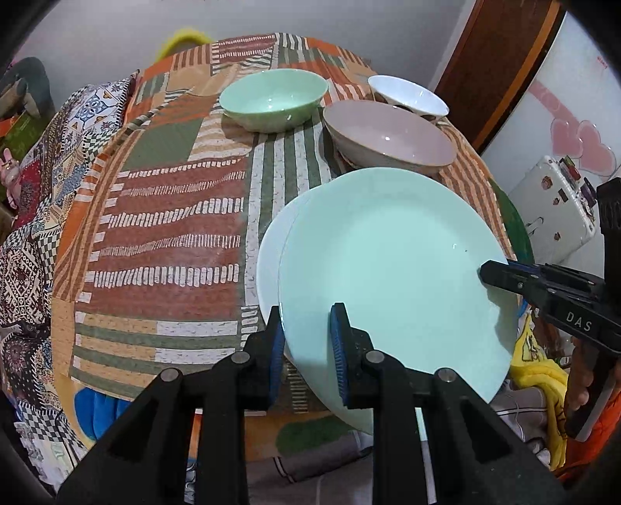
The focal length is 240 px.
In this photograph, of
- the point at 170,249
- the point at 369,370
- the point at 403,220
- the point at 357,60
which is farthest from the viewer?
the point at 357,60

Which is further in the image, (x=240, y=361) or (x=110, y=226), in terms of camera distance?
(x=110, y=226)

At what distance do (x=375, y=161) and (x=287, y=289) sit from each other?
5.82 inches

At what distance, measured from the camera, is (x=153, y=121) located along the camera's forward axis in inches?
11.42

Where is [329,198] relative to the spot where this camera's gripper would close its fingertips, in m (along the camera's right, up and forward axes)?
(0.011, 0.068, 0.016)

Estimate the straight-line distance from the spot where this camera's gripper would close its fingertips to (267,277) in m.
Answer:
0.043

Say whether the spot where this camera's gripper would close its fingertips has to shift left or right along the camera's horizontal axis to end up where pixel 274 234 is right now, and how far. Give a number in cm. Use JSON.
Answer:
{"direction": "left", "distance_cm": 2.7}

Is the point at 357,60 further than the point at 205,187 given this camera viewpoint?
Yes

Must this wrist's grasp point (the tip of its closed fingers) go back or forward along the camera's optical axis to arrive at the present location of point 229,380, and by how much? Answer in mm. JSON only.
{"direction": "back", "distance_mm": 65}

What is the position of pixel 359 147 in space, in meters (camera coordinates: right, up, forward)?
(0.042, 0.092, 0.195)

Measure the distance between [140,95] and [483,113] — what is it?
2.181 metres

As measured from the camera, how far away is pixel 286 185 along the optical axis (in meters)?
0.227

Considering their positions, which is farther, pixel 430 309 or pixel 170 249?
pixel 170 249

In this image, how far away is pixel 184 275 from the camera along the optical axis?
18.8 cm

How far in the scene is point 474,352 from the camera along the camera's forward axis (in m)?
0.125

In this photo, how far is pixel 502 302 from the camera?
0.462ft

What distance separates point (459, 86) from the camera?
141.7 cm

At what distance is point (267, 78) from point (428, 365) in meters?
0.398

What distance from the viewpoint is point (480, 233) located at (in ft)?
0.538

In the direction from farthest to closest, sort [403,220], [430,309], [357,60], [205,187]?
[357,60] > [205,187] > [403,220] > [430,309]

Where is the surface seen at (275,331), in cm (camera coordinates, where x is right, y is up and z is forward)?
(-1.6, -3.4, 9.7)

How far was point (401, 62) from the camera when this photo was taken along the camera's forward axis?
4.695 ft

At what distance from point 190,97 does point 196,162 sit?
22.0 centimetres

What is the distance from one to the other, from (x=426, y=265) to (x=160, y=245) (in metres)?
0.233

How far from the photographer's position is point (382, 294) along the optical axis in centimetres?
14.1

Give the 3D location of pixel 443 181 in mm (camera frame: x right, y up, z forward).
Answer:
(164, 87, 256)

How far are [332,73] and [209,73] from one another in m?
0.332
